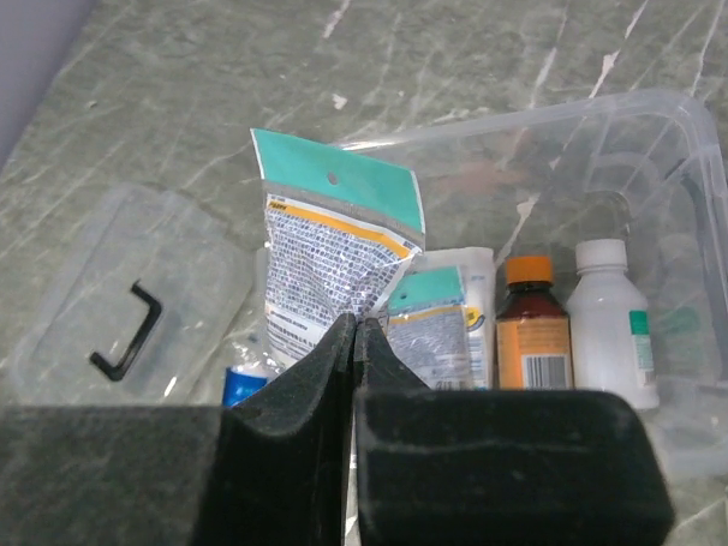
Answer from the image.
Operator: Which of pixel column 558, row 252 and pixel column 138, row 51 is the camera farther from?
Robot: Pixel column 138, row 51.
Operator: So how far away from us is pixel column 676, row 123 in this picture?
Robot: 20.5 cm.
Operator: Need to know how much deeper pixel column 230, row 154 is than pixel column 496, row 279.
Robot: 8.7 cm.
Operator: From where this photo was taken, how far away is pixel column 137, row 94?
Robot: 46.6 cm.
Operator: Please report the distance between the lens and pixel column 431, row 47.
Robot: 37.6 cm.
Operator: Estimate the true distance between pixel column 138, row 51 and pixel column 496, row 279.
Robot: 41.9 cm.
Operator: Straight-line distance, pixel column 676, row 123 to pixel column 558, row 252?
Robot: 13.0 cm.
